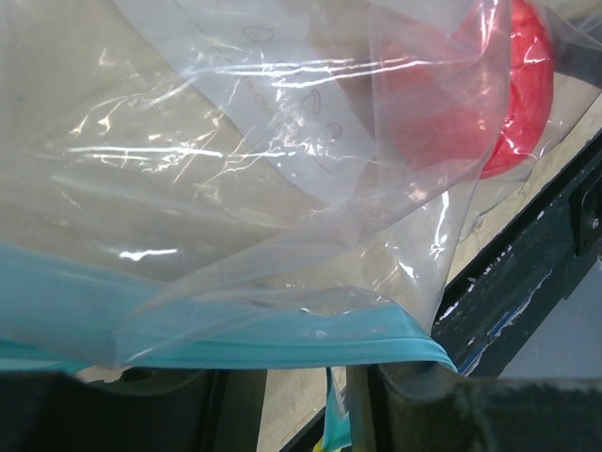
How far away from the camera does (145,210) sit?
0.131 meters

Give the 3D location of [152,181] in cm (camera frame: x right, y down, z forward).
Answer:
(-4.6, -1.4, 13.1)

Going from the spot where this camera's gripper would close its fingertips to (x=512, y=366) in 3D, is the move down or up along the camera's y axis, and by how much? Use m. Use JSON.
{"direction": "down", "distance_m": 0.096}

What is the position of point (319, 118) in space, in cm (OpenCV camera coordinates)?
(0.7, -4.2, 15.8)

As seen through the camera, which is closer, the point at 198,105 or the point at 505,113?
the point at 198,105

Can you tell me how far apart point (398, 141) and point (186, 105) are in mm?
97

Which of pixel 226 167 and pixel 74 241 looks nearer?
pixel 74 241

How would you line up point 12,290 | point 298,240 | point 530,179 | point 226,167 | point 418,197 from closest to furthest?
1. point 12,290
2. point 226,167
3. point 298,240
4. point 418,197
5. point 530,179

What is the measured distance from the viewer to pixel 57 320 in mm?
122

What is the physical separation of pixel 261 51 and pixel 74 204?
7.6 centimetres

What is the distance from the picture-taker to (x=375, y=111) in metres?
0.172

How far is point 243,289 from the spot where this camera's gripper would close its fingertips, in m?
0.030

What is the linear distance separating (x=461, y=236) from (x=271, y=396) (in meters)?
0.144

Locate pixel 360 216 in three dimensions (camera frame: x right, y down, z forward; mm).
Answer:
(27, -5, 184)

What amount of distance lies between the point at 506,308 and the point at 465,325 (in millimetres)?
55

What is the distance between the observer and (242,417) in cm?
9.4

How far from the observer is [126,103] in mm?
120

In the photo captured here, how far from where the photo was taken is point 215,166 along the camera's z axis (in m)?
0.141

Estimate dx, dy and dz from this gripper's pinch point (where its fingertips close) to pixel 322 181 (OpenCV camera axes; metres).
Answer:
(0.006, -0.043, 0.018)

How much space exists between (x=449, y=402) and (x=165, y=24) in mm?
124

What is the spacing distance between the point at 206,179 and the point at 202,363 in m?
0.075

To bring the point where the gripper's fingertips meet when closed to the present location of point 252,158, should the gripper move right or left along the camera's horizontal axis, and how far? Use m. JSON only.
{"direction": "left", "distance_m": 0.020}

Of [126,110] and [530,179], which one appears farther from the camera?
[530,179]

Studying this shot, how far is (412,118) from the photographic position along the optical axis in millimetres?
184

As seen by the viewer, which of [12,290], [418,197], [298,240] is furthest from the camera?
[418,197]

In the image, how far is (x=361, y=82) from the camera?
16.4 cm

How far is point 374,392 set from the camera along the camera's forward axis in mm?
64
